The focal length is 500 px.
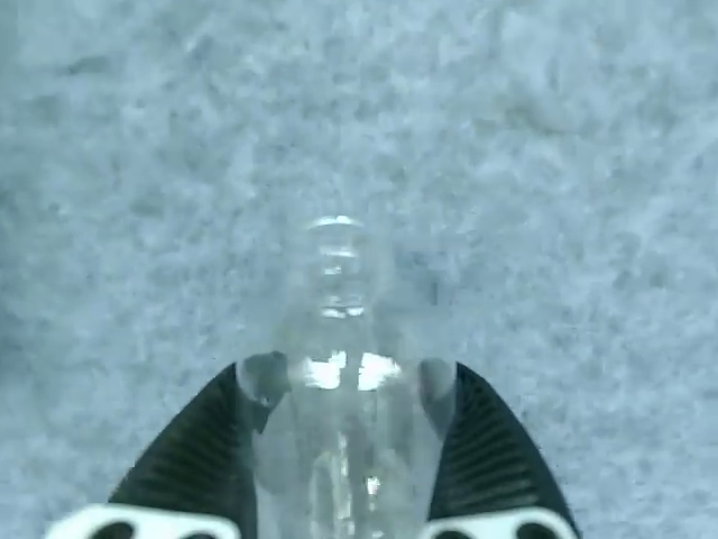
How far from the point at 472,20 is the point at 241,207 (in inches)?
2.42

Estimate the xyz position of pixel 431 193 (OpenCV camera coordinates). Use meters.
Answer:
(0.013, -0.017, 0.111)

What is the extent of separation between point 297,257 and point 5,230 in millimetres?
67

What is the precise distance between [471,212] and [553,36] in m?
0.038

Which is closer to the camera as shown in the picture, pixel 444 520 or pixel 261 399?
pixel 444 520

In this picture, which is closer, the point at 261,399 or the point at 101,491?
the point at 261,399

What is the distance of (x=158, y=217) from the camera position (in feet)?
0.374

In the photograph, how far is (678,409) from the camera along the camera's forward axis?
0.129m

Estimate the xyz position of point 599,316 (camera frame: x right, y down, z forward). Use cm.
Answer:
(5.4, 1.1, 12.0)

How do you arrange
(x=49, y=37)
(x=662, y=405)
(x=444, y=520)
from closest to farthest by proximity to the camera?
(x=444, y=520), (x=49, y=37), (x=662, y=405)

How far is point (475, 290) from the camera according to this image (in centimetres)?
11.9

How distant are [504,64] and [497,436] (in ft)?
0.239

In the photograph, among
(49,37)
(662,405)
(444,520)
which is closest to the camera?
(444,520)

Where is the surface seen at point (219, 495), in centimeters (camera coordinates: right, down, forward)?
(-2.5, 3.6, 8.2)

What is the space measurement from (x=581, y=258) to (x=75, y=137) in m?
0.114

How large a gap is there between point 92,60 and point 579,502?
6.35 inches

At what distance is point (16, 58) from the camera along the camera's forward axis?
0.103 metres

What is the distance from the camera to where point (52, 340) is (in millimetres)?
126

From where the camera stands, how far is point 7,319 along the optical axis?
0.407 feet

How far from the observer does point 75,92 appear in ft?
0.346

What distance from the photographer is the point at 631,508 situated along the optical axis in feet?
0.464

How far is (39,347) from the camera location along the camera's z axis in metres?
0.127

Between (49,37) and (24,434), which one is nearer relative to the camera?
(49,37)
